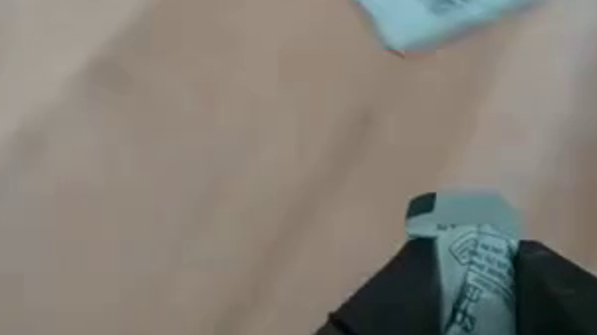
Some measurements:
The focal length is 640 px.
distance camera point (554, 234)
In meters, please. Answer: 0.151 meters.
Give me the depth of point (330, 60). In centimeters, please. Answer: 17.5 centimeters.
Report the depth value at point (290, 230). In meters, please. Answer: 0.150 meters.
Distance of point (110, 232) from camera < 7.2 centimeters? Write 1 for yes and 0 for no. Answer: 0
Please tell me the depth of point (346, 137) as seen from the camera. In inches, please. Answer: 6.4 inches.
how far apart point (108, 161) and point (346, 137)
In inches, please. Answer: 2.2 inches.
